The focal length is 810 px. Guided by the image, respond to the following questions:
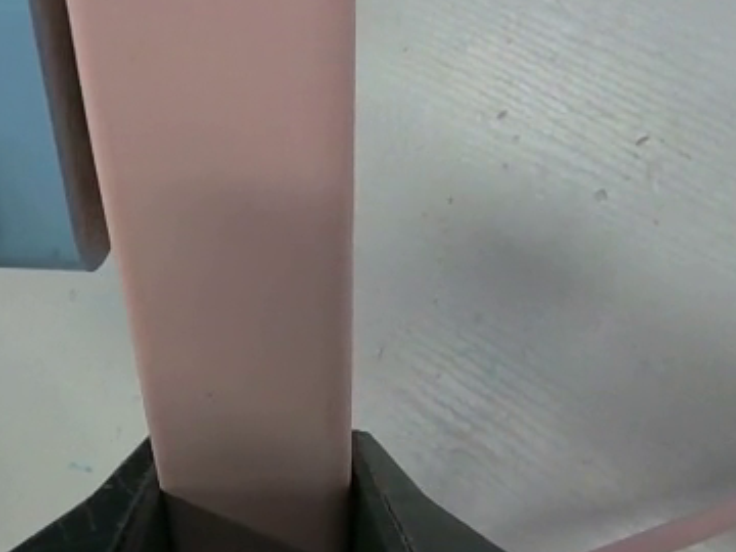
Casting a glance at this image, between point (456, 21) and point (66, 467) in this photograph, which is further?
point (66, 467)

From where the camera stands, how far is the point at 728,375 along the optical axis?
0.756ft

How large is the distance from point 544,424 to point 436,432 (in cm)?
3.6

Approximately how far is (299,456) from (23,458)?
312 mm

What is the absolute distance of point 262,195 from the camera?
0.084 metres

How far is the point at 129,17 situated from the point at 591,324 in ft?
0.656

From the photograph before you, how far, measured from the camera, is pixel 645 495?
9.35 inches

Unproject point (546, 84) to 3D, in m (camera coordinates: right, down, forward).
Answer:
(0.054, -0.058, 0.262)

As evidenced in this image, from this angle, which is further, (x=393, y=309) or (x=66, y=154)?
(x=393, y=309)

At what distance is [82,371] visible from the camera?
1.152 ft

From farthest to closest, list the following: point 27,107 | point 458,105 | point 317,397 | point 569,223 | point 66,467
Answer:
point 66,467, point 458,105, point 569,223, point 317,397, point 27,107

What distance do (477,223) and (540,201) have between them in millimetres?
21

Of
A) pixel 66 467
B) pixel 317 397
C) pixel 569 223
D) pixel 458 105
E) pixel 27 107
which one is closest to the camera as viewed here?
pixel 27 107

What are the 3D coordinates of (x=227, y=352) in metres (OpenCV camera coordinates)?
(-0.017, 0.009, 0.095)

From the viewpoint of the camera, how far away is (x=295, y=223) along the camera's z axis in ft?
0.283

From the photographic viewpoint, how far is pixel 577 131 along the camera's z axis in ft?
0.841

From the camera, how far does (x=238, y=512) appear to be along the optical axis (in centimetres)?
11.0

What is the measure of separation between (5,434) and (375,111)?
0.242m

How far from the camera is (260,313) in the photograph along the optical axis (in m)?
0.092

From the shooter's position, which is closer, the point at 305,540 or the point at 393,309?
the point at 305,540

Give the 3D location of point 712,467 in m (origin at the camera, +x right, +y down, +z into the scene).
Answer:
(0.095, 0.053, 0.230)

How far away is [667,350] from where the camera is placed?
238mm

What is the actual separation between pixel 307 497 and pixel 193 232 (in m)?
0.045
